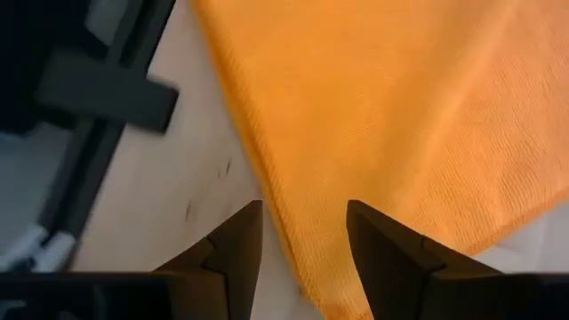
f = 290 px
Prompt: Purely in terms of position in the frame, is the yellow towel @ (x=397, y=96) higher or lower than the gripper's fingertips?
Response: Higher.

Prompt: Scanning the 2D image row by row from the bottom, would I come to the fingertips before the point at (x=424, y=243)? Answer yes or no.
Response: No.

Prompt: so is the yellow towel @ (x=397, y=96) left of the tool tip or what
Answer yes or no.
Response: No.

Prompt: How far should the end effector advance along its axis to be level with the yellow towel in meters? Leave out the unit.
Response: 0.072

